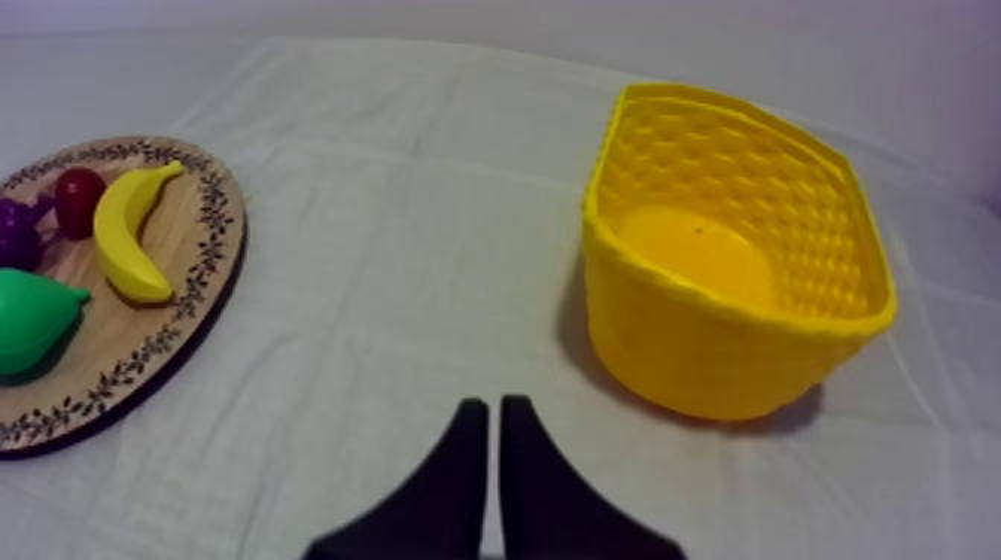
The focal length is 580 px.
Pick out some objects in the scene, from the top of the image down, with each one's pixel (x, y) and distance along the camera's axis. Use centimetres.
1. red toy fruit: [78, 189]; 32.3 cm
2. yellow toy banana: [121, 210]; 31.9 cm
3. yellow basket: [735, 258]; 42.9 cm
4. green toy vegetable: [36, 310]; 24.7 cm
5. round wooden tray: [119, 353]; 27.4 cm

